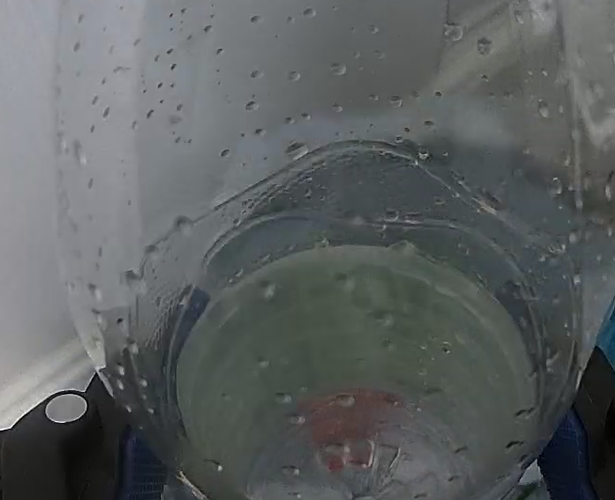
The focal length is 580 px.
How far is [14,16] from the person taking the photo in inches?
8.04

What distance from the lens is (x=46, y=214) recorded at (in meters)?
0.324

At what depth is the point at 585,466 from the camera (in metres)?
0.073

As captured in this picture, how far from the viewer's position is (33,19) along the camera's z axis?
21.1 cm
